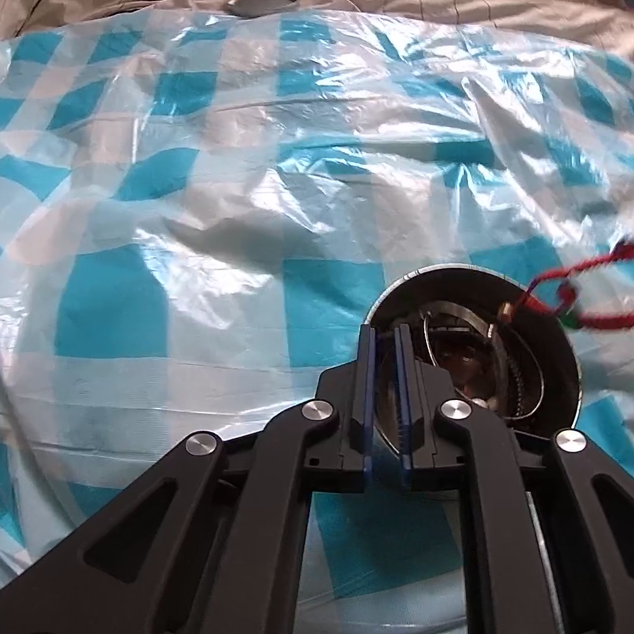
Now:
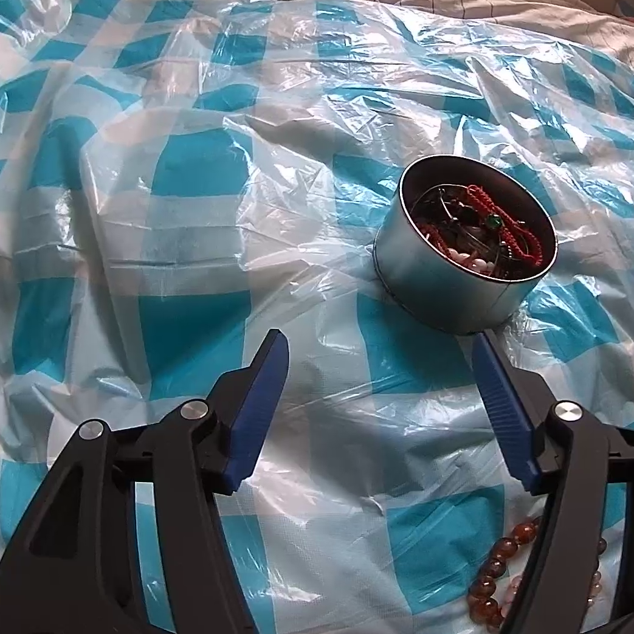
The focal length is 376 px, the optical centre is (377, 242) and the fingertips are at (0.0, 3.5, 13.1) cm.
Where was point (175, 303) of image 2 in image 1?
[103, 492]
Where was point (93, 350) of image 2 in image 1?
[42, 523]
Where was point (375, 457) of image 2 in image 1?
out of view
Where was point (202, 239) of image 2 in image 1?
[115, 423]
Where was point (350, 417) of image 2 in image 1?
[312, 626]
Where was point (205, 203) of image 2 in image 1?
[115, 369]
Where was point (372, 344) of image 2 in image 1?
[332, 544]
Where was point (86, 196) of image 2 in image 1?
out of view
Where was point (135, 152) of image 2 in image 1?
[42, 282]
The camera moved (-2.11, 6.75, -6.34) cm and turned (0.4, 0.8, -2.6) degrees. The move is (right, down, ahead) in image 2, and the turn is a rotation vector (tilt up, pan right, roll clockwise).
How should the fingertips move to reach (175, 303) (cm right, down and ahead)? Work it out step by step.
Same point in image 1: (103, 492)
Lens distortion: too large to triangulate
Depth by eye ≈ 15.5 cm
Right of the camera ≈ -9.4 cm
Down from the camera ≈ 2.8 cm
Offset = (right, down, depth) - fingertips = (-9.4, 2.8, 15.5) - (0.0, 3.5, 13.1) = (-9.4, -0.7, 2.4) cm
Between the fingers? no
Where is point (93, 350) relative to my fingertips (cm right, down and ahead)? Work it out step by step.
Same point in image 1: (42, 523)
Lens distortion: too large to triangulate
Depth by eye ≈ 13.7 cm
Right of the camera ≈ -13.7 cm
Down from the camera ≈ 5.2 cm
Offset = (right, down, depth) - fingertips = (-13.7, 5.2, 13.7) - (0.0, 3.5, 13.1) = (-13.7, 1.7, 0.6) cm
Between the fingers? no
